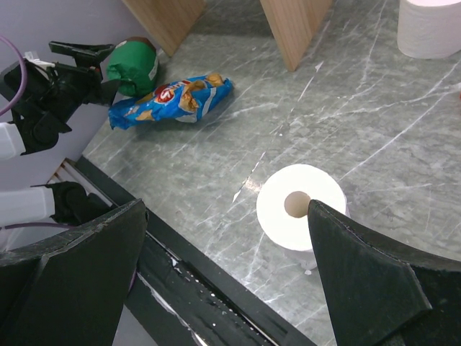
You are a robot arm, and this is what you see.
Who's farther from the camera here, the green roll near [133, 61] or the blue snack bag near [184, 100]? green roll
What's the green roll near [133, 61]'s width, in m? 0.124
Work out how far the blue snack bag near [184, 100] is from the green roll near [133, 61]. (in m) 0.286
